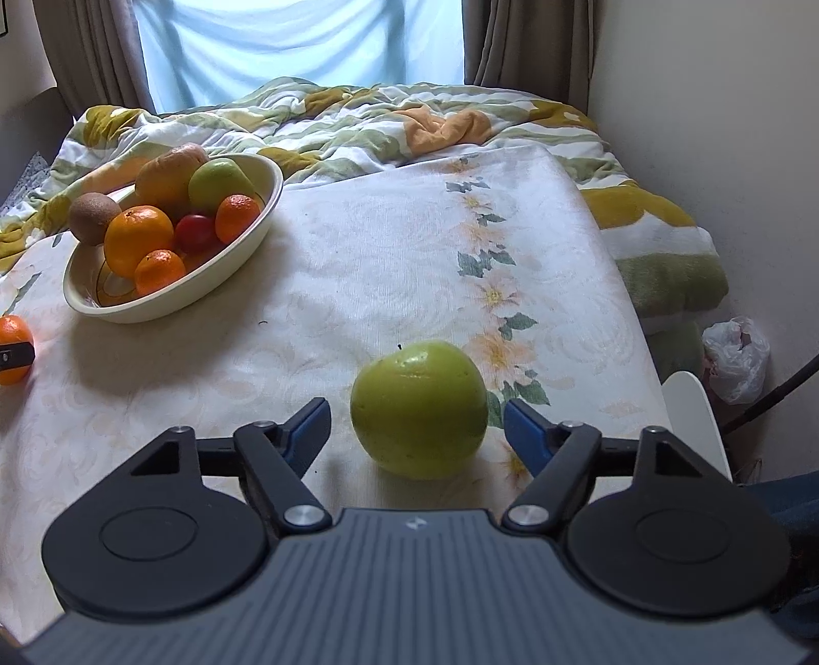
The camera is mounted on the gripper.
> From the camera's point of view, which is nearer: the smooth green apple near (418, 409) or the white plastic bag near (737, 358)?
the smooth green apple
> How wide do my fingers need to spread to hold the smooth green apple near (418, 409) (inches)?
roughly 1.8 inches
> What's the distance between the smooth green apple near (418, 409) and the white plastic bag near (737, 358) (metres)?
roughly 0.633 metres
